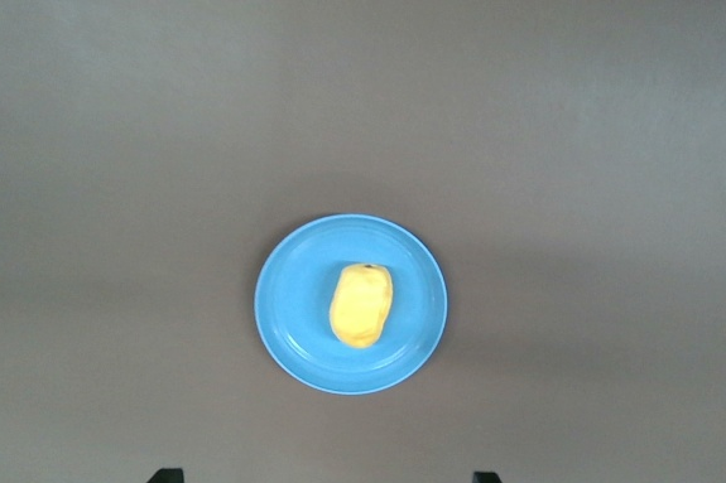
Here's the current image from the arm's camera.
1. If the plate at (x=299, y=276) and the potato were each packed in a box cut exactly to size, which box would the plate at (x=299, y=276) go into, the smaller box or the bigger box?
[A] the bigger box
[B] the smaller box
[A]
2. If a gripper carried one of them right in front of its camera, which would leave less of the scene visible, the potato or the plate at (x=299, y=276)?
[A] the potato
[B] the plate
[B]
